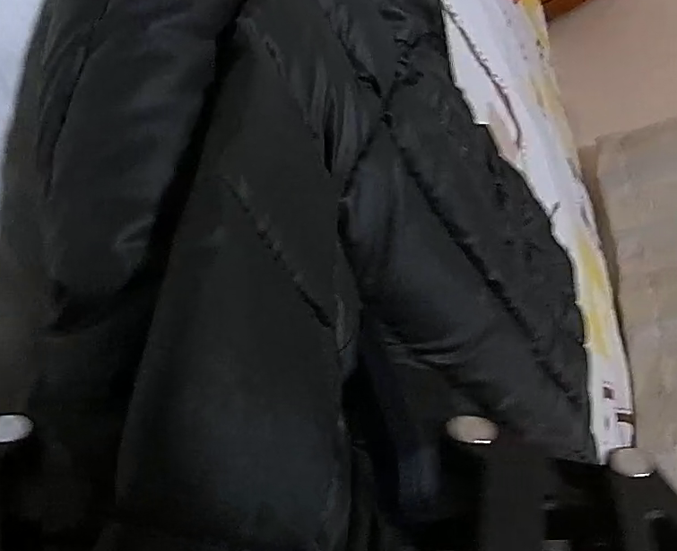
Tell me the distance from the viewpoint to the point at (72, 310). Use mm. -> 91 millimetres
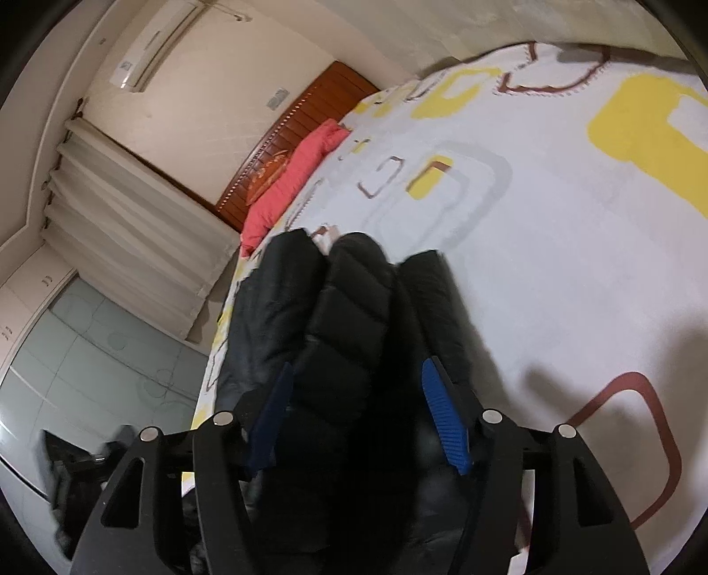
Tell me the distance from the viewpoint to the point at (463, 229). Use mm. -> 248 millimetres
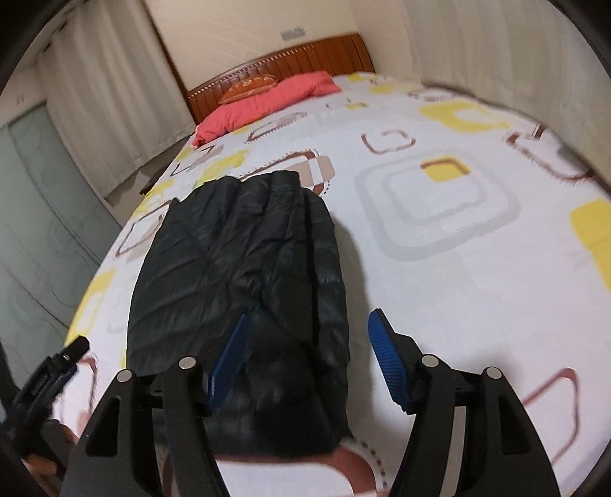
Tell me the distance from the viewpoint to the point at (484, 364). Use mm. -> 149 millimetres
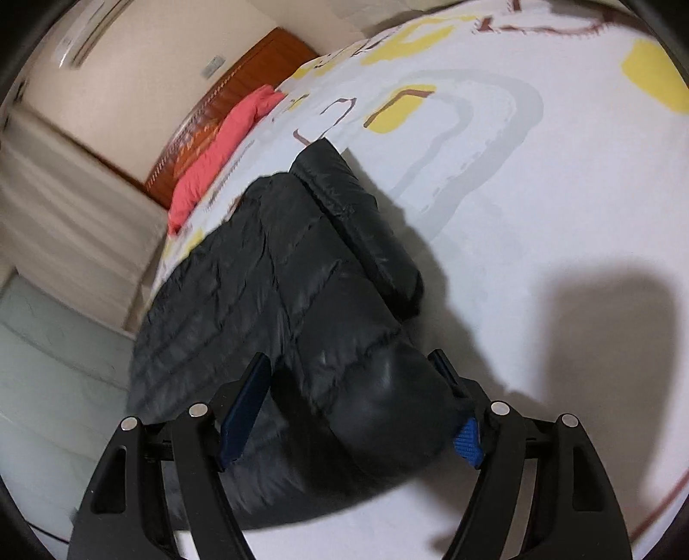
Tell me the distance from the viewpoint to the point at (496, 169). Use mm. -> 123 millimetres
